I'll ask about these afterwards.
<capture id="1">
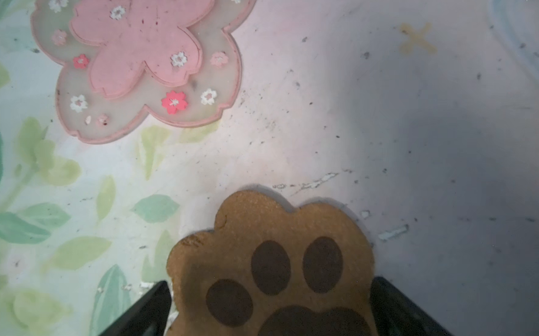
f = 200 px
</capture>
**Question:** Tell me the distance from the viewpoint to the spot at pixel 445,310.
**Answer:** About 3.9 in from the camera.

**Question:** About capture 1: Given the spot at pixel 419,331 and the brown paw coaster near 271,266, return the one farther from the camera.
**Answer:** The brown paw coaster near 271,266, I'd say.

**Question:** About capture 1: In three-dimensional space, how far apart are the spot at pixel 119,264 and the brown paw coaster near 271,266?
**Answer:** ~3.4 in

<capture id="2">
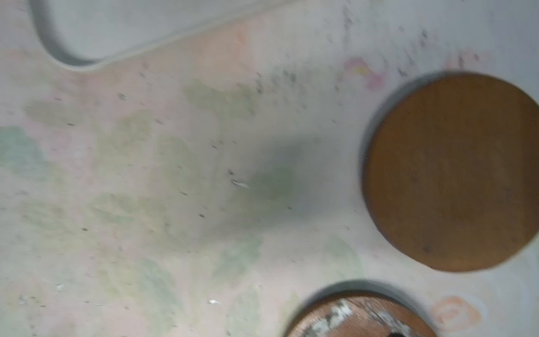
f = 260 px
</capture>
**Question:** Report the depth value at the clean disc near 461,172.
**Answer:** 6.4 in from the camera.

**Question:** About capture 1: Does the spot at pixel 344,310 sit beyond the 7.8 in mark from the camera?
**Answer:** no

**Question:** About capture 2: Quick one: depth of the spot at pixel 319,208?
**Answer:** Depth: 6.8 in.

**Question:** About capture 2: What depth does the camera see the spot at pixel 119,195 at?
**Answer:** Around 6.9 in.

